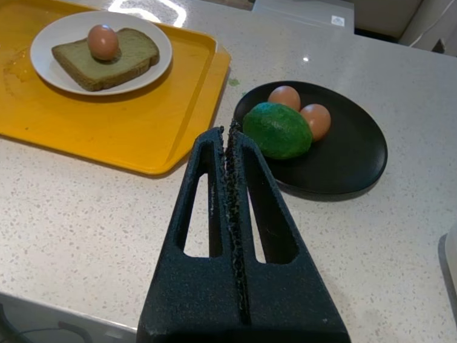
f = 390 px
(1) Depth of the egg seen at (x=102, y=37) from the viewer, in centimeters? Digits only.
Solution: 53.0
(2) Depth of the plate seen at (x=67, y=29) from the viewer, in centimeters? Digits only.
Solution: 59.6
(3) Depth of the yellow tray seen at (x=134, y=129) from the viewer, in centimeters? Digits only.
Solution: 50.1
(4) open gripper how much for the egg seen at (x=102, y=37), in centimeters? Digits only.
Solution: 4.3
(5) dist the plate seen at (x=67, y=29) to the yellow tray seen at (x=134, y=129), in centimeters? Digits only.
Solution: 22.1
